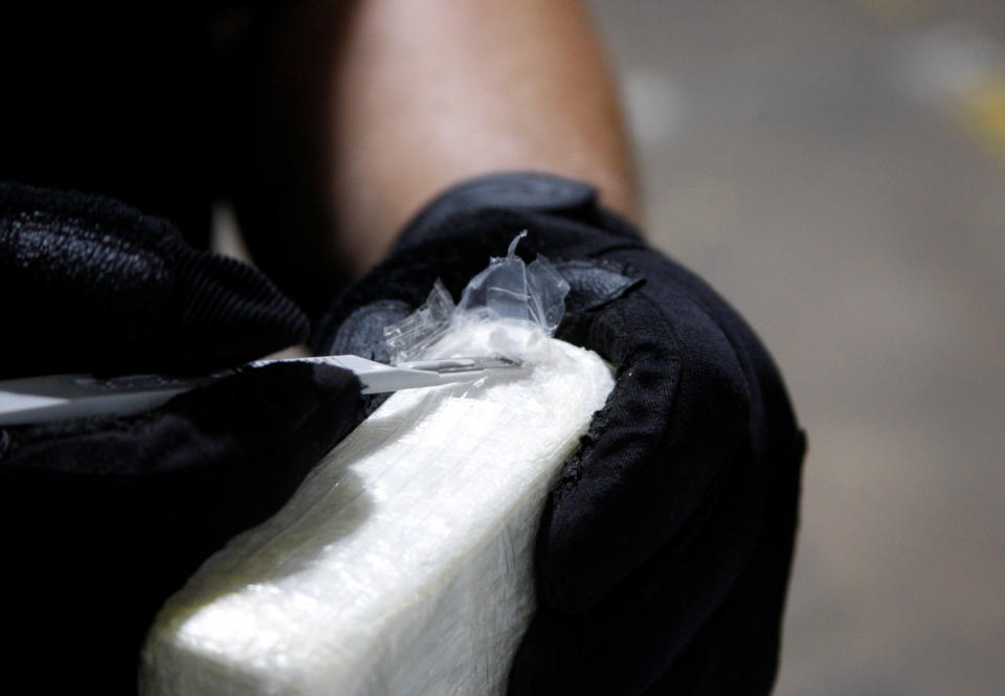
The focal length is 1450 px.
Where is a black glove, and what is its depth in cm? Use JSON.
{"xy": [642, 459], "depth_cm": 36.8}
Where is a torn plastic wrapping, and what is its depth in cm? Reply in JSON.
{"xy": [485, 306], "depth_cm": 40.9}
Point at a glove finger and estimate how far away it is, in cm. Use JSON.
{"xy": [642, 447], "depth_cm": 37.0}
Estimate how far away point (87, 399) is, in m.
0.322
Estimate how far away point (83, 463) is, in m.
0.311
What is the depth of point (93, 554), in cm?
32.0
